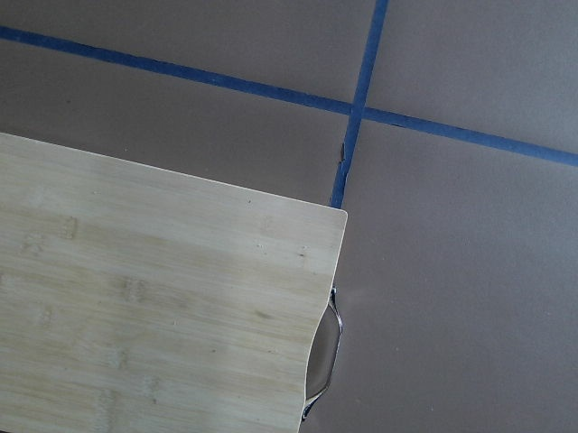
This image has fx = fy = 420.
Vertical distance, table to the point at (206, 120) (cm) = 0.0
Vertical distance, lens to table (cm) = 36.0
